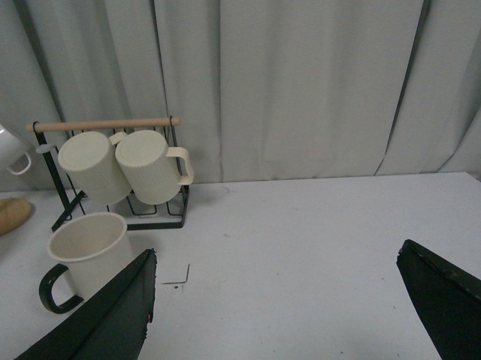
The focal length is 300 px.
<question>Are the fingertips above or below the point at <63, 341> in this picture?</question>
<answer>above</answer>
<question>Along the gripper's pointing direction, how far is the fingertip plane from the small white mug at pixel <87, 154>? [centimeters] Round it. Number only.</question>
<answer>31</answer>
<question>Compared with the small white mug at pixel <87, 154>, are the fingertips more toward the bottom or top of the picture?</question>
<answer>bottom</answer>
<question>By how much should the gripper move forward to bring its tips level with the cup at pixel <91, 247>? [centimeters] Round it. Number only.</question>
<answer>25</answer>
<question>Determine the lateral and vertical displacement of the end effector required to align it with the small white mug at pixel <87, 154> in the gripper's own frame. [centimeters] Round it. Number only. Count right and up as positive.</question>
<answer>[-23, -11]</answer>
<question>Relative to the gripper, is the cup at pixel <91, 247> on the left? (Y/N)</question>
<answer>Y</answer>
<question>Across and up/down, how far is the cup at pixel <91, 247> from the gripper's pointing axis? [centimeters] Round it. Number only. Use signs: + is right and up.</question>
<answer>[-22, -22]</answer>
